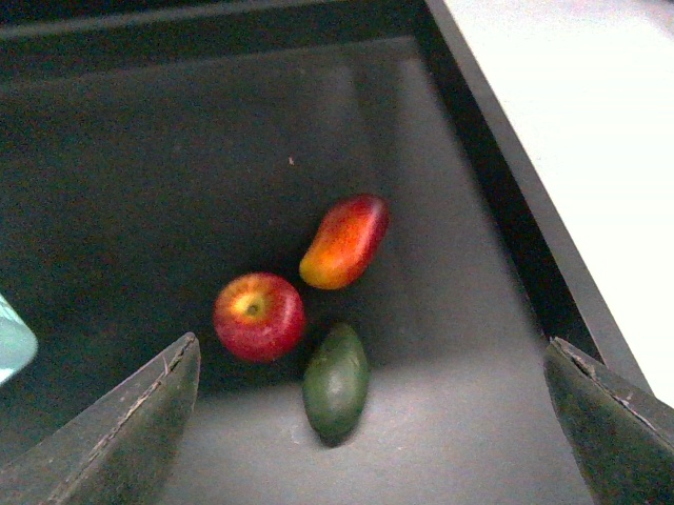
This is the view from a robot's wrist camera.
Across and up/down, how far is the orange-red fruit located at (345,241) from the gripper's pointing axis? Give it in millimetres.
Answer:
1 millimetre left, then 120 millimetres down.
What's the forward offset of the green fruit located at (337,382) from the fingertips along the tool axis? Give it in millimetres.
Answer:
170 millimetres.
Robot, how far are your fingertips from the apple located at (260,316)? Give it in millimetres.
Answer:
266 millimetres.
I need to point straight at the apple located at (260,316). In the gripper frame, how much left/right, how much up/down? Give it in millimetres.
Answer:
Move 74 millimetres left and 151 millimetres down.
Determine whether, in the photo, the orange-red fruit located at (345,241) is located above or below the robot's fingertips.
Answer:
The orange-red fruit located at (345,241) appears above the robot's fingertips in the photo.
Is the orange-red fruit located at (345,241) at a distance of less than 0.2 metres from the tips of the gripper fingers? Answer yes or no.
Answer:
No.
